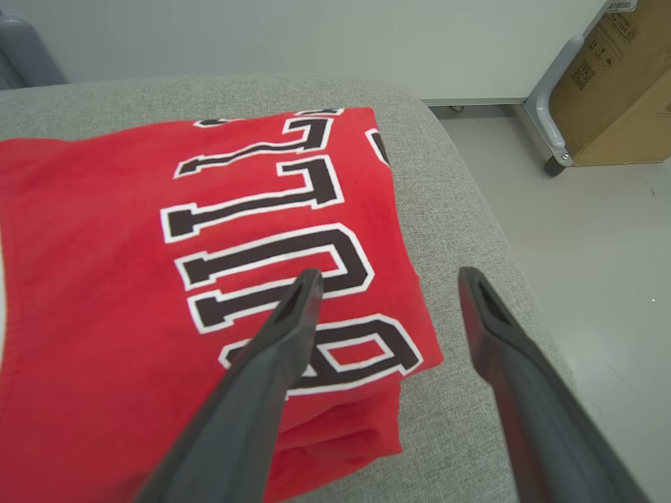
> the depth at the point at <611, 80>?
Approximately 66.7cm.
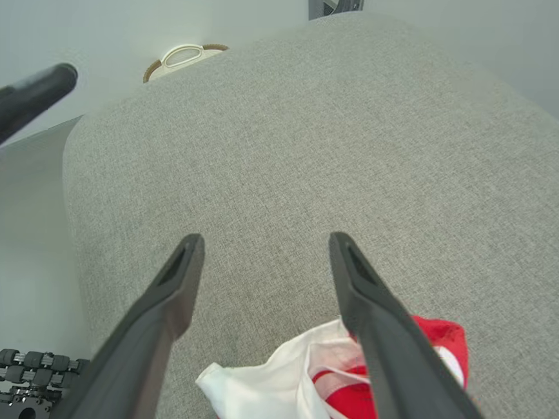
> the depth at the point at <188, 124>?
Approximately 27.3cm.
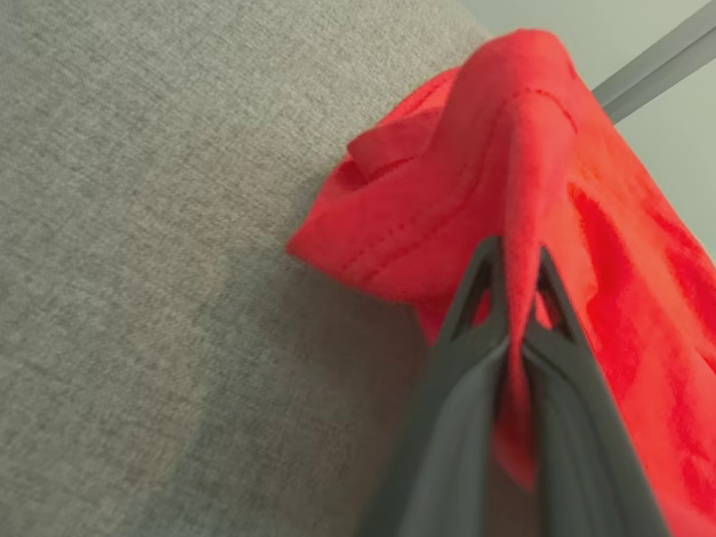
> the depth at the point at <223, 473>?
Approximately 12.9cm.
